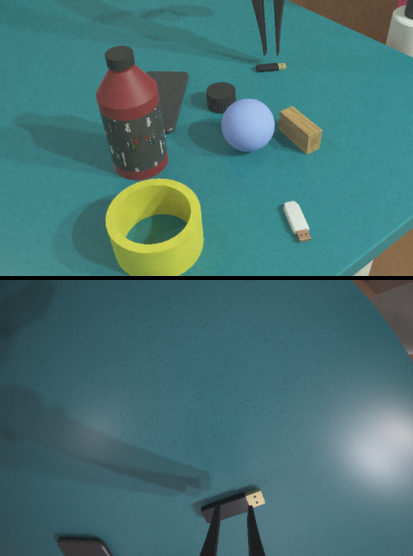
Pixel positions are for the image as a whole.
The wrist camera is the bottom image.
Q: how far to the USB stick from the fingertips
A: 38 mm B: 17 mm
A: B
